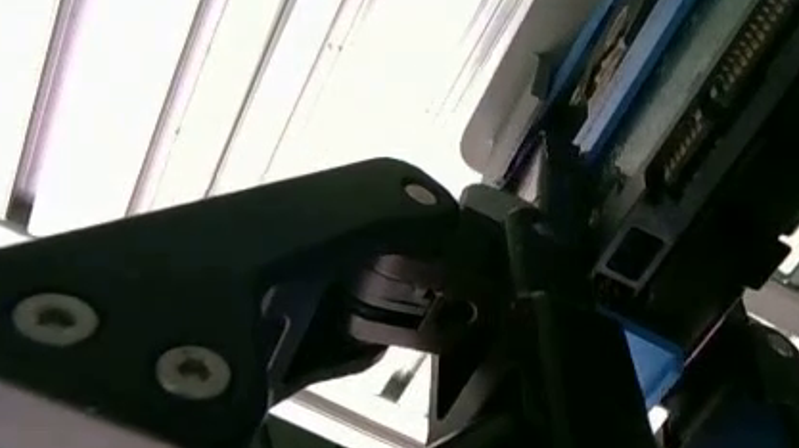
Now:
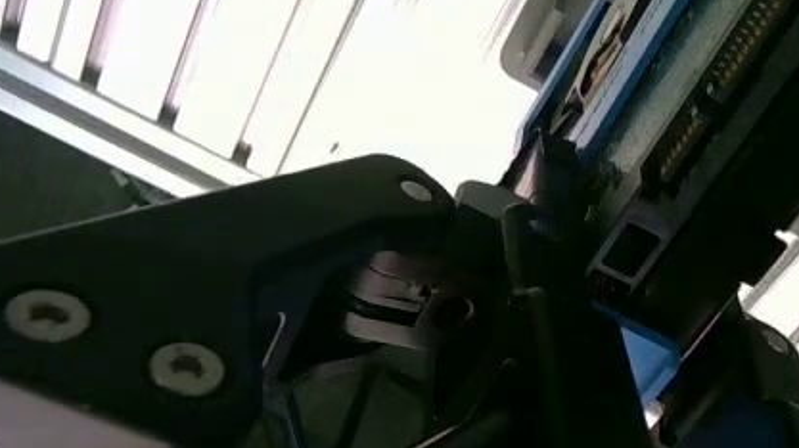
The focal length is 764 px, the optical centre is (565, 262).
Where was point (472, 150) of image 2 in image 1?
hidden
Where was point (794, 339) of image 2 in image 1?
out of view
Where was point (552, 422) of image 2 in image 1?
on the gripper
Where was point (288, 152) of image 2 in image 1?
hidden
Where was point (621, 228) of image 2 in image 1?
moved
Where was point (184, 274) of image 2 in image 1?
on the gripper
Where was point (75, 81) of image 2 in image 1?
out of view
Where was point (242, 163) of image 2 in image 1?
hidden
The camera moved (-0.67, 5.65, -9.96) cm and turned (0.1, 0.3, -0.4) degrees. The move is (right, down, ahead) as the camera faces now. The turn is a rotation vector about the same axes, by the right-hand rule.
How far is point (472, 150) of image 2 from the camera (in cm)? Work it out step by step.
In image 1: hidden, so can't triangulate
Depth ≈ 39.4 cm
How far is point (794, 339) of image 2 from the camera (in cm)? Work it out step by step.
In image 1: out of view, so can't triangulate
Depth ≈ 45.0 cm
